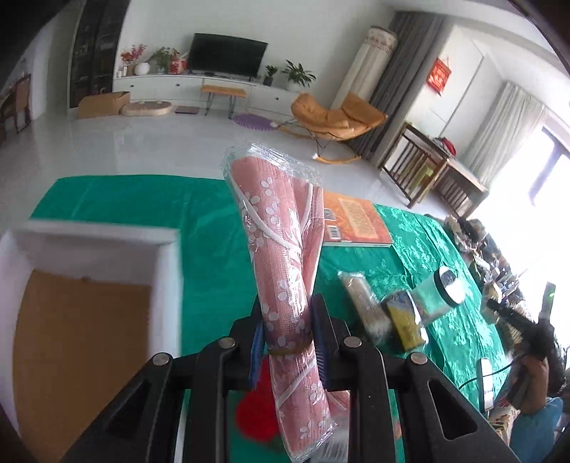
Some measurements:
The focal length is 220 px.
How much farther from the viewer is pixel (310, 137) than pixel (312, 101)?
~0.41 m
Could you estimate how much farther pixel (468, 215) is from the camera than pixel (373, 314)?
~2.16 m
What's the camera depth reading for pixel (136, 239)?
~0.20 m
I want to know how far pixel (305, 153) is from the camera.
~1.96 m
